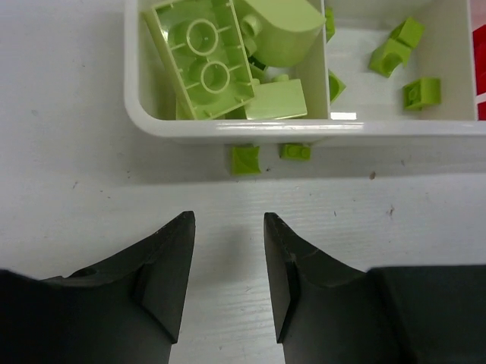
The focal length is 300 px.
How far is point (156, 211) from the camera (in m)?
0.171
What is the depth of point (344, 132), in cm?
12.4
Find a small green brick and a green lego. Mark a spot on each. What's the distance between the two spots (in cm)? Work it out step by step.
Small green brick: at (294, 152), depth ≈ 17.5 cm
Green lego: at (422, 92), depth ≈ 18.0 cm
Offset in the image plane ≈ 8.8 cm
Depth offset = 18.0 - 17.5 = 0.5 cm
Total distance = √(offset in the image plane² + depth offset²) = √(8.8² + 0.5²) = 8.8 cm
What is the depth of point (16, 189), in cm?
15.9
